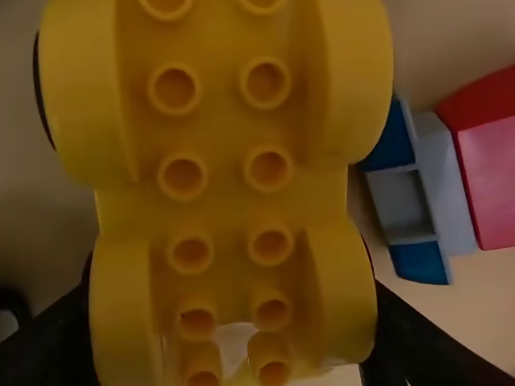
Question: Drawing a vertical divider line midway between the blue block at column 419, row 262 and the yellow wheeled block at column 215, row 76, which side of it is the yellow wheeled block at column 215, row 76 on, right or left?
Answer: left

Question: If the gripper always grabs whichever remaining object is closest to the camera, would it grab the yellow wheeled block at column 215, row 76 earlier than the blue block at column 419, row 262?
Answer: yes

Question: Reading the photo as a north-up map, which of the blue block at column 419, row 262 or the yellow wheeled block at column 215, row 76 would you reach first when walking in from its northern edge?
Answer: the yellow wheeled block

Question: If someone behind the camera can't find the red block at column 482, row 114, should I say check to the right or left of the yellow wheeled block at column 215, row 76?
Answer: right

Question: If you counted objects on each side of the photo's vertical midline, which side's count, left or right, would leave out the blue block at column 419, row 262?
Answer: left

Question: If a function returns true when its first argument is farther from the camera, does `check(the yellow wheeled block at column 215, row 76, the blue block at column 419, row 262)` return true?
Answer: no

